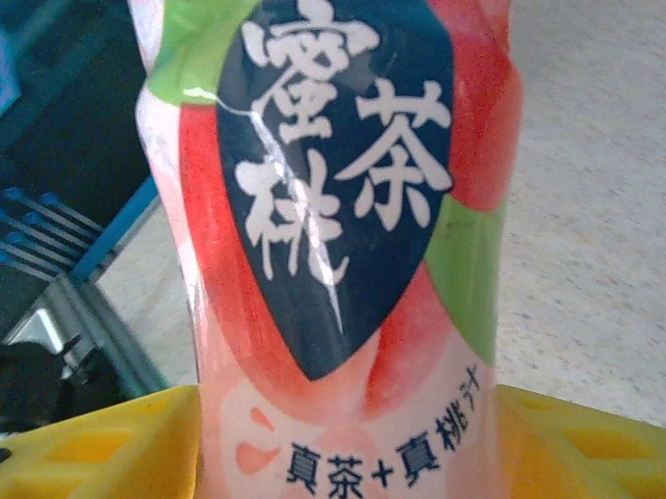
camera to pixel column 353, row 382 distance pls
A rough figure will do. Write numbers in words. six centimetres
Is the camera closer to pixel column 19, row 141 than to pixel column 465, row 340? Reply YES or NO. NO
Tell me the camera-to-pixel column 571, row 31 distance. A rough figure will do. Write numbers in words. forty-three centimetres
